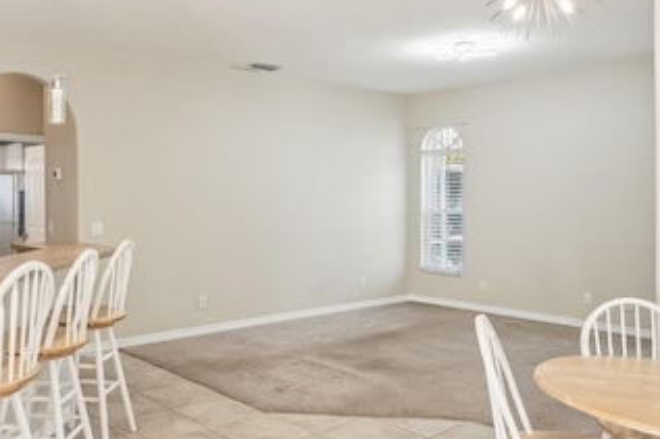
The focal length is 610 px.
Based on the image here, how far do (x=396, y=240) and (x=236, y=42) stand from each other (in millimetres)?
3934

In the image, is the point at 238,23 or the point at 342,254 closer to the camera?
the point at 238,23

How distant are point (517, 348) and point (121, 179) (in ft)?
13.1

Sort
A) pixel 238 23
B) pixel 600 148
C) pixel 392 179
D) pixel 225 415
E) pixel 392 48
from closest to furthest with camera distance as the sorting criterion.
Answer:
pixel 225 415 < pixel 238 23 < pixel 392 48 < pixel 600 148 < pixel 392 179

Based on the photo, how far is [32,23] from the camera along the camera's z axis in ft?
14.5

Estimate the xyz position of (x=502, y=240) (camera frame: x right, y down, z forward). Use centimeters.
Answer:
(199, 22, 758)

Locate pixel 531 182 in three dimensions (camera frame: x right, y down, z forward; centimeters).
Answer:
(224, -45, 730)

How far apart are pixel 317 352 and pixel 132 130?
268cm

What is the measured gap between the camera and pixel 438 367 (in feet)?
17.3

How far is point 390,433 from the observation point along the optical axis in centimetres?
381

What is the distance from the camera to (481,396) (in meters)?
4.53

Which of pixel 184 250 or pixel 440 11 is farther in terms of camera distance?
pixel 184 250

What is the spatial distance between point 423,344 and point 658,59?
3540 millimetres

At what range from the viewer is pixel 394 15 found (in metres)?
4.69

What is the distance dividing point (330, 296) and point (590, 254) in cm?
285

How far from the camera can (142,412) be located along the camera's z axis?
3.90 m

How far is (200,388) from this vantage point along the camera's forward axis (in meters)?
4.47

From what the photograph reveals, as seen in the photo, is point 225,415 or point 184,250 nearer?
point 225,415

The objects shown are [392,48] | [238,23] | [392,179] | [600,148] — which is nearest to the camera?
[238,23]

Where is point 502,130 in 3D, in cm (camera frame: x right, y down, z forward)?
(199, -108, 748)

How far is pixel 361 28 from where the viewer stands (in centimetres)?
501

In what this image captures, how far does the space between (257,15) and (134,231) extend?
2.36 metres

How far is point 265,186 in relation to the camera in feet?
21.9
